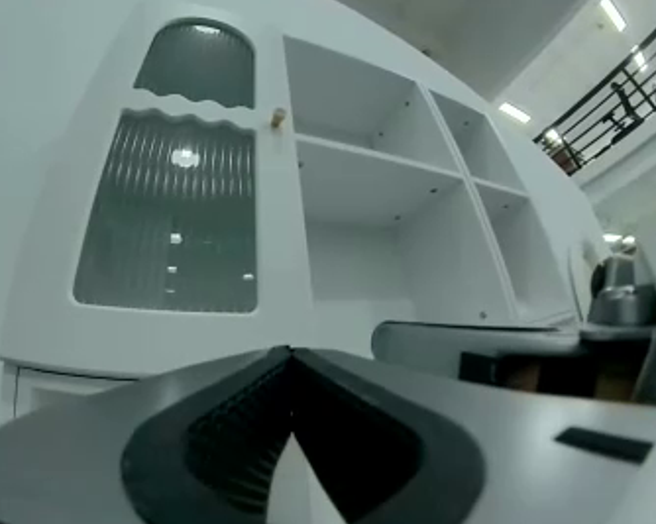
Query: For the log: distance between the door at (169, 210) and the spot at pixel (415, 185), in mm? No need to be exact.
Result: I'd say 482 mm.
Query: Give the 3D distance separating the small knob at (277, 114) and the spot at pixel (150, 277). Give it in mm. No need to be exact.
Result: That's roughly 273 mm.
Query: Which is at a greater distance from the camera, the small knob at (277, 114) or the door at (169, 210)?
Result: The small knob, it's more distant.
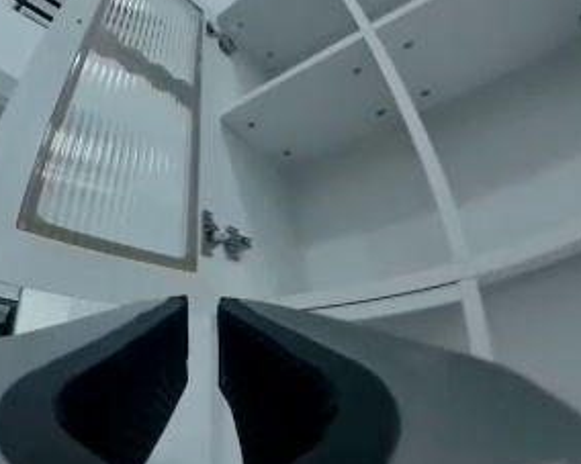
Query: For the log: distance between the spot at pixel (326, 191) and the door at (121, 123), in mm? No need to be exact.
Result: I'd say 430 mm.
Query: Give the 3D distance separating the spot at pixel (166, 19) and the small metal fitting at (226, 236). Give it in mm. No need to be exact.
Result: That's roughly 399 mm.
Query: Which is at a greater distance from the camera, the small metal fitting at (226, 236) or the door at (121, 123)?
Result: The small metal fitting, it's more distant.
